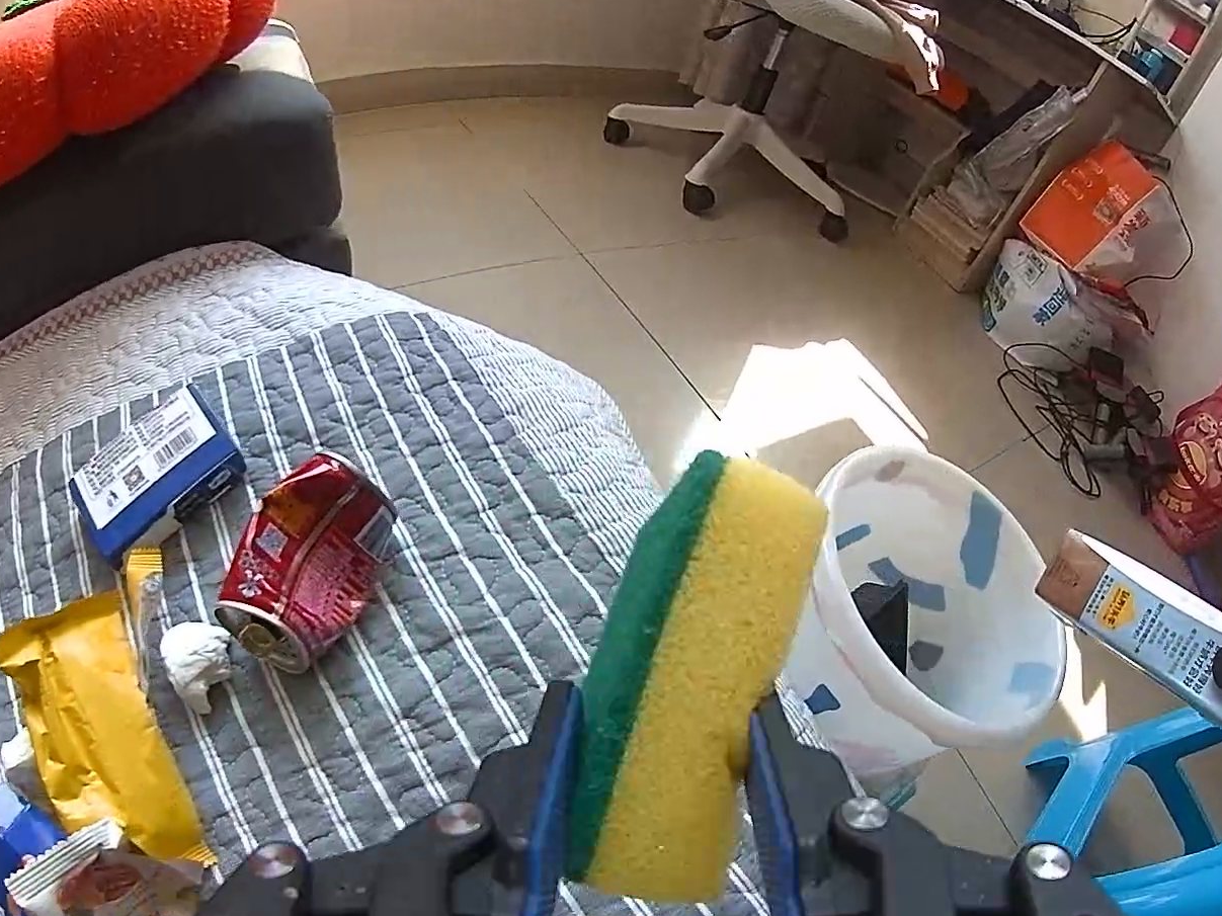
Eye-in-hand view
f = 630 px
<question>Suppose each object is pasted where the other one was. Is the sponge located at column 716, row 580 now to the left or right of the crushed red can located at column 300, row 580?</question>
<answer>Left.</answer>
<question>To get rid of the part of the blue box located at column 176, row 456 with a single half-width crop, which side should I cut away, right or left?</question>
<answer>Left.</answer>
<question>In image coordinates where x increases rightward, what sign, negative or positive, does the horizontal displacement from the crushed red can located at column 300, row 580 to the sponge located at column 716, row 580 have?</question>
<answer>Positive.</answer>
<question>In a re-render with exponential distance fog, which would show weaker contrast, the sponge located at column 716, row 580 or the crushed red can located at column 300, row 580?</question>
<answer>The crushed red can.</answer>
